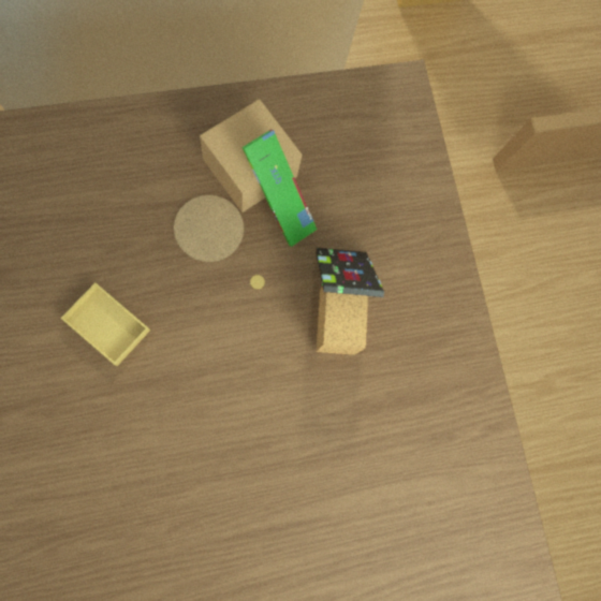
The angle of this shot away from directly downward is 13 degrees.
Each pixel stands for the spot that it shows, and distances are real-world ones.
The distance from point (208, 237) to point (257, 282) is 9.4 centimetres.
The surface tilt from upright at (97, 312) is 90 degrees.
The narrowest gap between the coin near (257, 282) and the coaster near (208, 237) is 4.5 centimetres.
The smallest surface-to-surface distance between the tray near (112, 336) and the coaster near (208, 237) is 11.3 centimetres.
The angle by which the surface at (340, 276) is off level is 55 degrees.
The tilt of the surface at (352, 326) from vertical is 90 degrees.
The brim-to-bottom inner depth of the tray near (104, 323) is 1.5 centimetres.
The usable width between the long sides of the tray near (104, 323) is 6.0 centimetres.
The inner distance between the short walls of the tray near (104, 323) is 9.1 centimetres.
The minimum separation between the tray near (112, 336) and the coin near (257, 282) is 15.2 centimetres.
